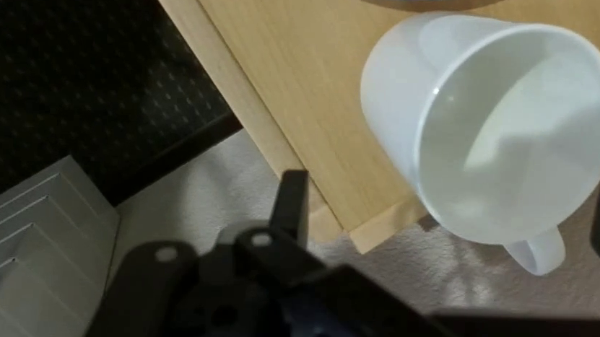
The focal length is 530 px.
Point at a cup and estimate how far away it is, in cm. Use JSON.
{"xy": [397, 81], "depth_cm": 23.0}
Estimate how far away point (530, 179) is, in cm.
24.9
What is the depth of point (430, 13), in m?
0.27
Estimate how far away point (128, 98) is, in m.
0.95
